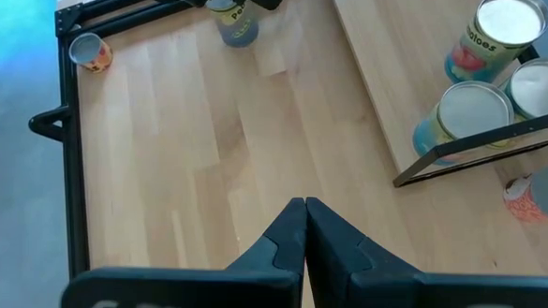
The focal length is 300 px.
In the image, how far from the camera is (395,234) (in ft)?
1.35

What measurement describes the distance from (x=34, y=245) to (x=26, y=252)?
45mm

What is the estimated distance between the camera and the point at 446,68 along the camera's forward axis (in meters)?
0.41

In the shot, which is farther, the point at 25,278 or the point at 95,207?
the point at 25,278

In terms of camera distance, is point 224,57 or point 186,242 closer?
point 186,242

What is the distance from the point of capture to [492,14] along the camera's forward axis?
32.5cm

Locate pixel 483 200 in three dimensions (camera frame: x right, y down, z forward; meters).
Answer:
(0.284, 0.063, 0.405)

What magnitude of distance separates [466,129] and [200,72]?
414 millimetres

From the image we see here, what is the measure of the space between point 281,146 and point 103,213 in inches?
12.30

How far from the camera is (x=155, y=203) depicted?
483 mm

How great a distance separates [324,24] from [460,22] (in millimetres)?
203

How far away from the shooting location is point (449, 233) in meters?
0.40

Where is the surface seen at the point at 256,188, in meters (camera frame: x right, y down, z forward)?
(-0.027, 0.053, 0.462)

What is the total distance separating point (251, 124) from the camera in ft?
1.61

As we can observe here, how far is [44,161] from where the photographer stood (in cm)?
152.9

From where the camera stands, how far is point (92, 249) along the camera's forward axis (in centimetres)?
48.0

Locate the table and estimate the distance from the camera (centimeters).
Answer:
(173, 126), 51.5 centimeters

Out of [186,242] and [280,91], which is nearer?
[186,242]
